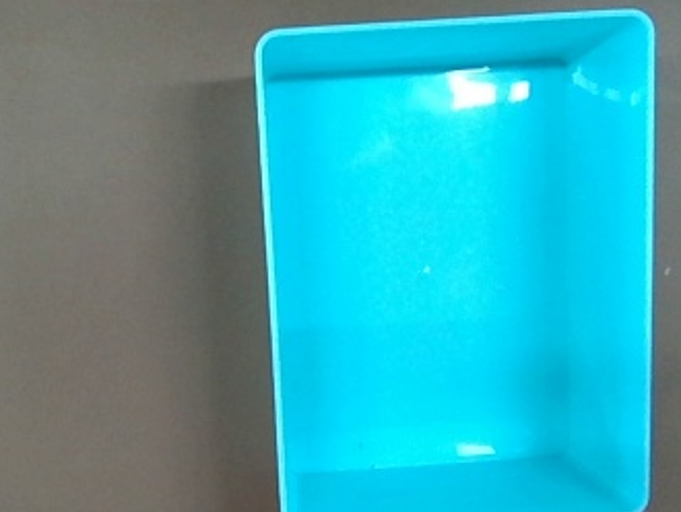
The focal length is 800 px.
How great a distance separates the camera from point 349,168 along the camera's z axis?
59.4cm

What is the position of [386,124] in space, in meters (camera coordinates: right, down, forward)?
(0.032, -0.094, 0.596)

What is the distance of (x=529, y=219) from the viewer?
61.4 centimetres

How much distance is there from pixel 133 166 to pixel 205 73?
8.4cm

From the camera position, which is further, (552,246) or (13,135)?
(552,246)

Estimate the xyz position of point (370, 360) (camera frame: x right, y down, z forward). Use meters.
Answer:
(0.021, 0.078, 0.602)

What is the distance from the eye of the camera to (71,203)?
0.567 metres

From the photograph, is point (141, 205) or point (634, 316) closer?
point (634, 316)

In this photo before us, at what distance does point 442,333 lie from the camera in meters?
0.609

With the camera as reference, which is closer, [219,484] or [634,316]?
[634,316]

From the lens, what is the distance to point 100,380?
57.6 cm

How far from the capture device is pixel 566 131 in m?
0.614

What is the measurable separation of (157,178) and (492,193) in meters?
0.245

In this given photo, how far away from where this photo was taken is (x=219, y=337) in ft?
1.926

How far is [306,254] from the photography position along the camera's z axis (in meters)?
0.592

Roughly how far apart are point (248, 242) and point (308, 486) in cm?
18.4

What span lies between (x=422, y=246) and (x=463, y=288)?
0.044 metres

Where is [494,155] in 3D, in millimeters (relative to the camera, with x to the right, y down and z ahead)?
(110, -72, 608)

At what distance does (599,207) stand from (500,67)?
124 millimetres

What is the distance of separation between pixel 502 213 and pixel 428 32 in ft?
0.541

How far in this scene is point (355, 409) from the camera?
60.2 centimetres

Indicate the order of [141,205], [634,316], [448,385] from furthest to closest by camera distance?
[448,385] → [141,205] → [634,316]

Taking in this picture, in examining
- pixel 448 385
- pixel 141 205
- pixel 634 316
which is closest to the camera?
pixel 634 316
